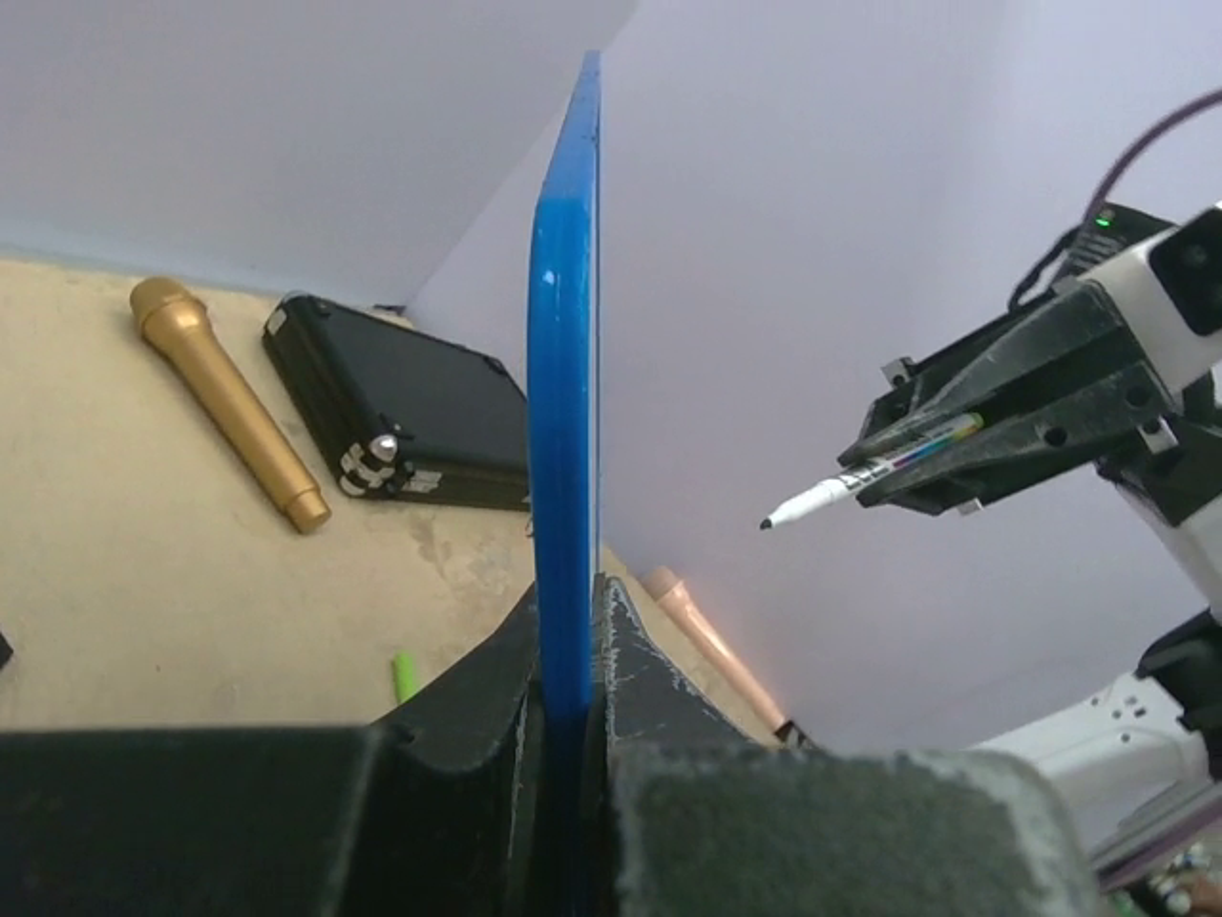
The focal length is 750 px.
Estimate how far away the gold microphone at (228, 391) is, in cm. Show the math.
Actual size ≈ 23.2 cm
Endpoints: (141, 280), (327, 516)
Size in the image = sqrt((327 - 141)^2 + (516 - 280)^2) = 300 px
Distance = focal length * actual size / size in the image = 750 * 23.2 / 300 = 58.0 cm
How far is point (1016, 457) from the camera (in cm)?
29.5
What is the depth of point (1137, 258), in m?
0.297
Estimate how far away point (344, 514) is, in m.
0.586
